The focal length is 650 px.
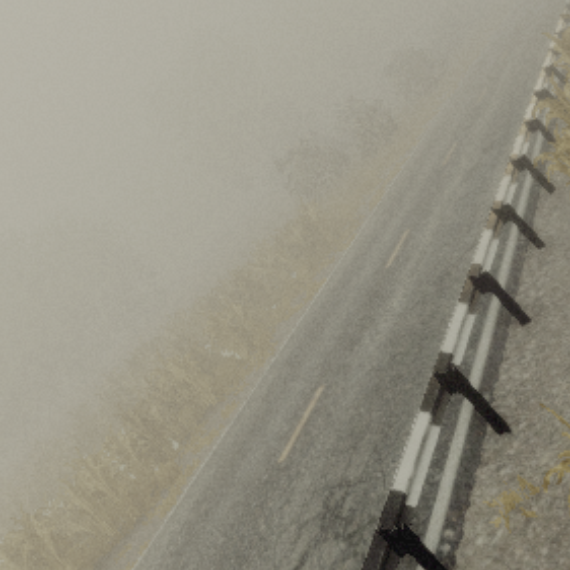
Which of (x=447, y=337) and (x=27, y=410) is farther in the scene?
(x=27, y=410)

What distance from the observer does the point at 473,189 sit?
597 inches

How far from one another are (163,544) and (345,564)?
5537 millimetres

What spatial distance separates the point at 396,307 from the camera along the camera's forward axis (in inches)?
497

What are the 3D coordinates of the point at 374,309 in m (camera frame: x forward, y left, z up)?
(13.50, -1.74, -0.36)

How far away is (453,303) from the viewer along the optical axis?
1095 centimetres

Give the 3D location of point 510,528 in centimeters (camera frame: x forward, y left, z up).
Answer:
(657, -199, -208)

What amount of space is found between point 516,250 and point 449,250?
2.17 metres

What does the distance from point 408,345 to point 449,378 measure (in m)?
3.30

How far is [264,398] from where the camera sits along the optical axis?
14.5m

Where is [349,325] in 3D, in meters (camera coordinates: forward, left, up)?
(13.84, -1.28, -0.69)

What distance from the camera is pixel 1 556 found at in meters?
14.3

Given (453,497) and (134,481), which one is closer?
(453,497)

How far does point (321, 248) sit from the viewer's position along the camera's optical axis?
78.3 ft

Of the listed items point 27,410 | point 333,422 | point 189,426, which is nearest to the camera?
point 333,422

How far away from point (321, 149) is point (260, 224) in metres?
17.9

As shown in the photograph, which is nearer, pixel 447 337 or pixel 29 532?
pixel 447 337

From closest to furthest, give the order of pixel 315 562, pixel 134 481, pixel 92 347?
pixel 315 562 → pixel 134 481 → pixel 92 347

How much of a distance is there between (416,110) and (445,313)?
88.3ft

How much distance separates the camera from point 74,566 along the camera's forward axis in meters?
13.9
